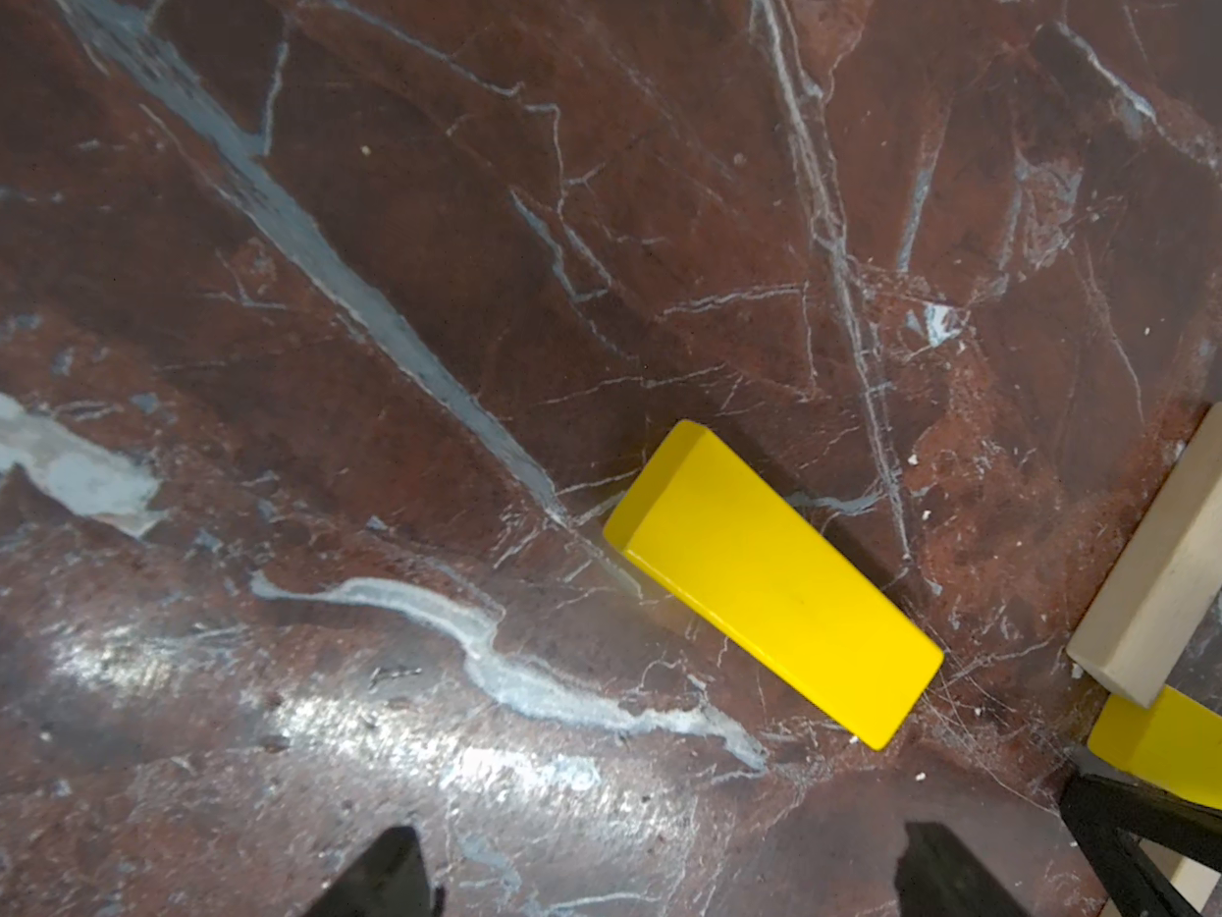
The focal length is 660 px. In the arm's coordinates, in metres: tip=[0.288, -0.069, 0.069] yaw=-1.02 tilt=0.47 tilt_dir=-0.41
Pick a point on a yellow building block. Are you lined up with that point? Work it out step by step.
Yellow building block: at (704, 523)
Spot straight below the gripper: (565, 670)
Error right in the image ≈ 0.026 m
Error up in the image ≈ 0.033 m
Image right, in the arm's axes = (cos(yaw), sin(yaw)) = (cos(-1.02), sin(-1.02)) = (0.523, -0.852)
Image up, in the arm's axes = (-sin(yaw), cos(yaw)) = (0.852, 0.523)
Move = error right × image right + error up × image up = 0.026 × (0.523, -0.852) + 0.033 × (0.852, 0.523) = (0.042, -0.005) m
Target = tip + move = (0.288, -0.069) + (0.042, -0.005) = (0.330, -0.074) m
Length of the move = √(0.042² + (-0.005)²) = 0.042 m
Lined up (within 0.02 m)? 0.042 ≥ 0.02, so no
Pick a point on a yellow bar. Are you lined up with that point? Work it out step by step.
Yellow bar: at (1169, 744)
Spot straight below the gripper: (565, 670)
Error right in the image ≈ 0.195 m
Error up in the image ≈ -0.054 m
Image right, in the arm's axes = (cos(yaw), sin(yaw)) = (cos(-1.02), sin(-1.02)) = (0.523, -0.852)
Image up, in the arm's axes = (-sin(yaw), cos(yaw)) = (0.852, 0.523)
Move = error right × image right + error up × image up = 0.195 × (0.523, -0.852) + (-0.054) × (0.852, 0.523) = (0.056, -0.194) m
Target = tip + move = (0.288, -0.069) + (0.056, -0.194) = (0.344, -0.263) m
Length of the move = √(0.056² + (-0.194)²) = 0.202 m
Lined up (within 0.02 m)? 0.202 ≥ 0.02, so no
